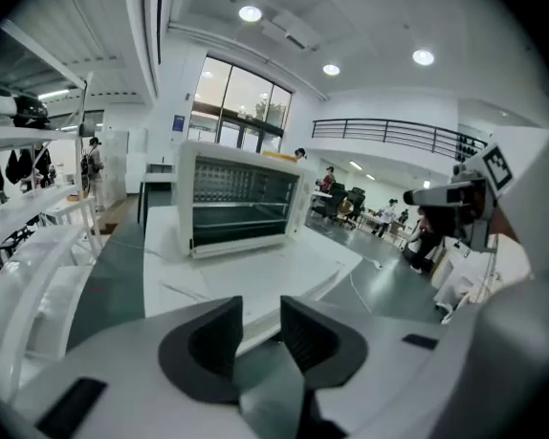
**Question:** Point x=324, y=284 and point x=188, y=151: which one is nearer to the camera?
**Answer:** point x=188, y=151

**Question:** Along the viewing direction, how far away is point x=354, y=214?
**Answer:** 382.5 centimetres or so.

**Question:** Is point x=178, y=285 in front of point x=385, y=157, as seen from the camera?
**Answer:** yes

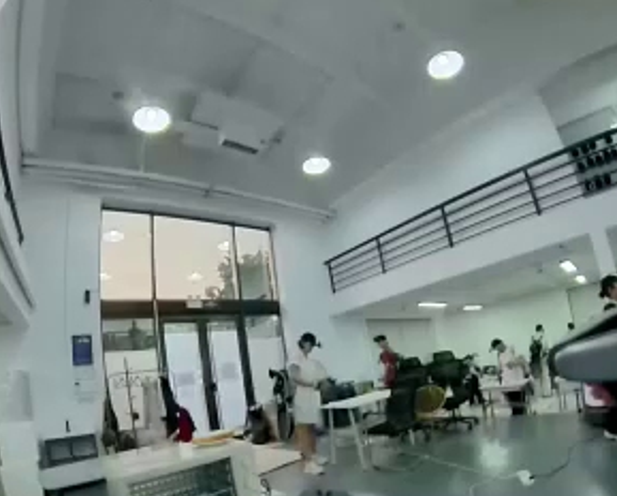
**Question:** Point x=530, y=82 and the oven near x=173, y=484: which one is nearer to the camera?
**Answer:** the oven near x=173, y=484

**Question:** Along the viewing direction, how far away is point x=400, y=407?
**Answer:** 298.5 centimetres or so.

